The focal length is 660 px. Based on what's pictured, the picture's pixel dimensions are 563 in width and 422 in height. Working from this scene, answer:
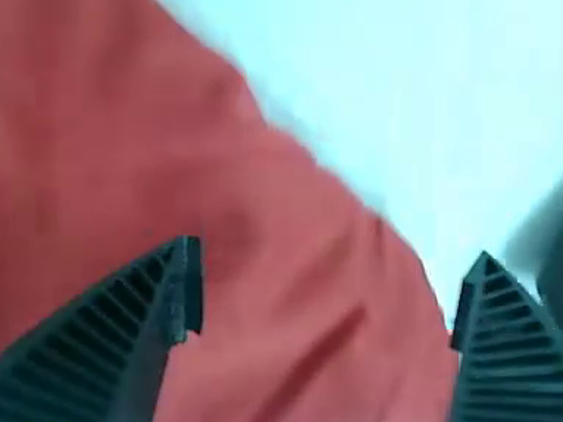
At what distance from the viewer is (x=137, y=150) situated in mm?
202

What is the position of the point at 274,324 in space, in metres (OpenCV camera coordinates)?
(-0.003, 0.037, 0.222)

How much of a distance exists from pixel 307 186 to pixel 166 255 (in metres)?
0.09

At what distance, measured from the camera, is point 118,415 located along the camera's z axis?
0.09m

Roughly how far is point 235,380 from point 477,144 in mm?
110

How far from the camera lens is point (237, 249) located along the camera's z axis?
0.700ft

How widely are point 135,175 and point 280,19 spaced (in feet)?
0.21

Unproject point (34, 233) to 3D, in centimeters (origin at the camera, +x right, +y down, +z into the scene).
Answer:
(-7.7, 0.7, 20.3)

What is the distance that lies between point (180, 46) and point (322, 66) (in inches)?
1.72

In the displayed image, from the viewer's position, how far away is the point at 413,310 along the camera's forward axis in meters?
0.22

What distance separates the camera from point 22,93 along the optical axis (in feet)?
0.63

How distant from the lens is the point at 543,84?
208mm

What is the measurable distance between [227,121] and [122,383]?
119 mm

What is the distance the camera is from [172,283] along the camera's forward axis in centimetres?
12.1

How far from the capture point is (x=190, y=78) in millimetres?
198

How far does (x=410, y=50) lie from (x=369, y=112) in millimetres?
22

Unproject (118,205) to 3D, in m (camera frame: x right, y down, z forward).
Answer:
(-0.051, -0.002, 0.206)

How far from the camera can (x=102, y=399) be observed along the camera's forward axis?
0.300ft
